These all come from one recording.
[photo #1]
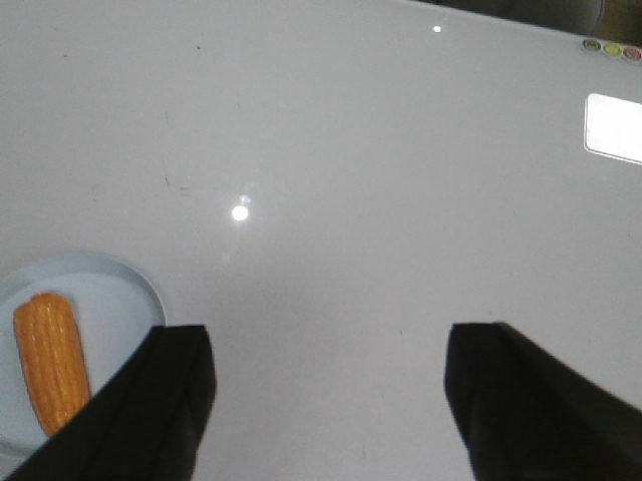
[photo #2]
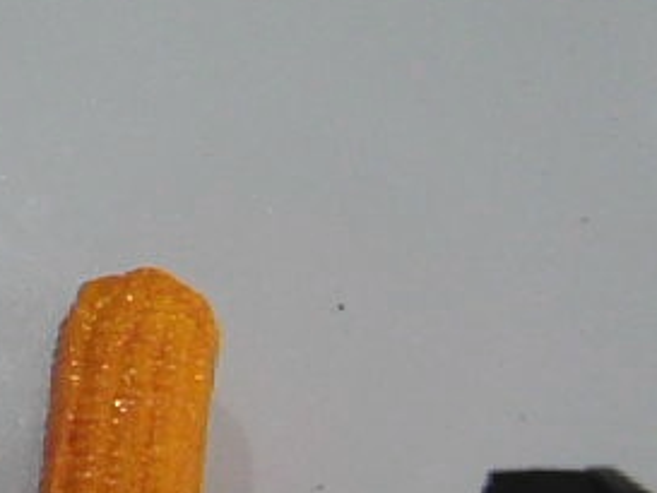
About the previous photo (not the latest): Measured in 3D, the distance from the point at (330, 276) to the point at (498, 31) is 0.439 m.
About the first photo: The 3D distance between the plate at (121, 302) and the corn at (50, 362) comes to 0.083 m.
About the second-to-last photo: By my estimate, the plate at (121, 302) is 0.478 m from the camera.
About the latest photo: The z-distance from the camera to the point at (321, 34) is 0.461 m.
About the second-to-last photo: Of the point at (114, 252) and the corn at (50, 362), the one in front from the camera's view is the corn at (50, 362).
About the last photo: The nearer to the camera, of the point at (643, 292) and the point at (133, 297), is the point at (133, 297).
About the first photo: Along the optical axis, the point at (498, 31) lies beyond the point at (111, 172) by 0.142 m.
